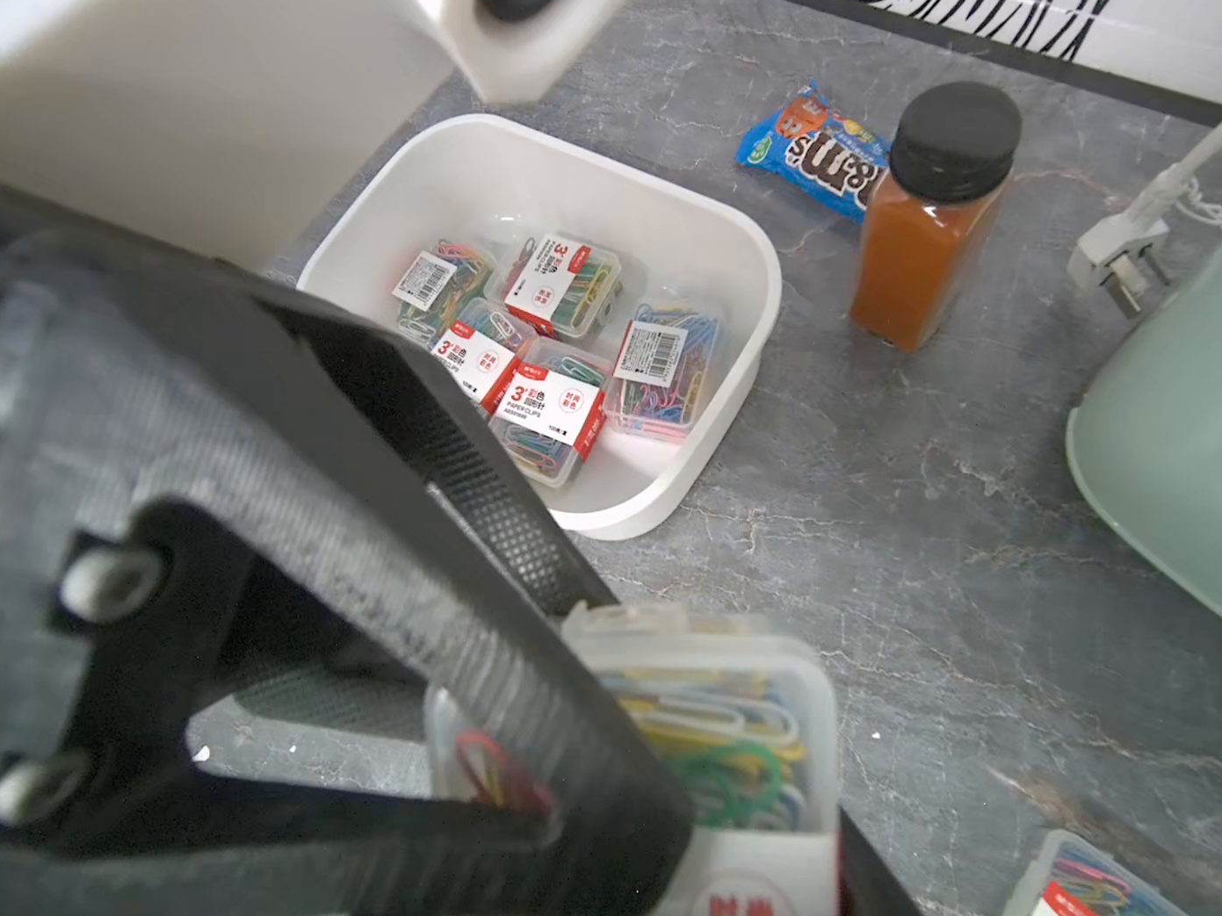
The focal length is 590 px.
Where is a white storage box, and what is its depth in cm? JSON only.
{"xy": [486, 181], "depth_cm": 35.7}
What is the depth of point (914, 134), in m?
0.219
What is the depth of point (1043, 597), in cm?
25.4
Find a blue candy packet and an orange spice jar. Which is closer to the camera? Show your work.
Blue candy packet: pixel (807, 144), depth ~ 33.6 cm
Orange spice jar: pixel (930, 213), depth ~ 22.8 cm
Comparison: 22.8 < 33.6
Answer: orange spice jar
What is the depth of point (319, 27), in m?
0.069
